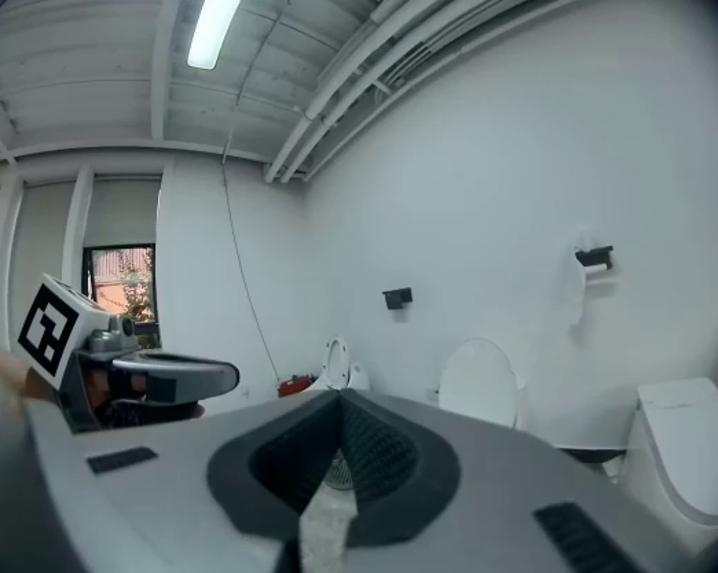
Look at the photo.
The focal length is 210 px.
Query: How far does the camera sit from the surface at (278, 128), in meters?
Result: 1.80 m.
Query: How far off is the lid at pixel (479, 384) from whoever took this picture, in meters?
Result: 0.81 m.
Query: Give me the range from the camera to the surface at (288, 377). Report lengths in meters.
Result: 1.90 m.
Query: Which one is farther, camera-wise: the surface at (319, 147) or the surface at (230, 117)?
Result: The surface at (319, 147).
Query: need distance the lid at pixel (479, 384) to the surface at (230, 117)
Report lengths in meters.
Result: 2.78 m.
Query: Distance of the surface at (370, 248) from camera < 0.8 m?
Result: No.
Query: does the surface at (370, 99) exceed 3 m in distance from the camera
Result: No.
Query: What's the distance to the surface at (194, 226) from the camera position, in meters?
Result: 1.56 m.
